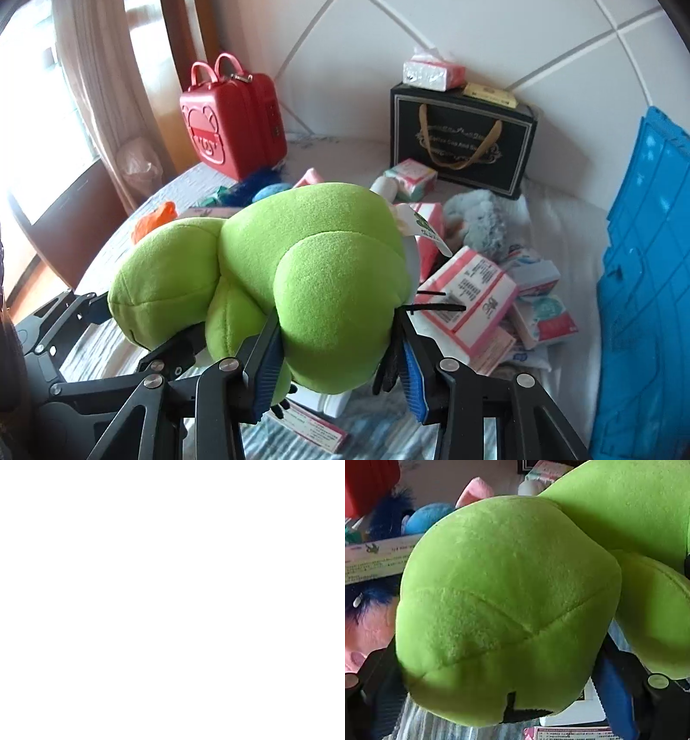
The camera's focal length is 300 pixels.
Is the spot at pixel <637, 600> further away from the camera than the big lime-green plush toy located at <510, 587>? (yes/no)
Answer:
Yes.
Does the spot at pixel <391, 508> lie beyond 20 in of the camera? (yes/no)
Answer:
No.
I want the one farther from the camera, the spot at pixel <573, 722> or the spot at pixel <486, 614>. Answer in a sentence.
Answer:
The spot at pixel <573, 722> sits farther back.
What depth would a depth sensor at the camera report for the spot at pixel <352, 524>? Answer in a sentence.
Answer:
The camera is 17.7 in from the spot at pixel <352, 524>.
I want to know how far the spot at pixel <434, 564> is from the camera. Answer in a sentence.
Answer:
It's roughly 3.4 in from the lens.
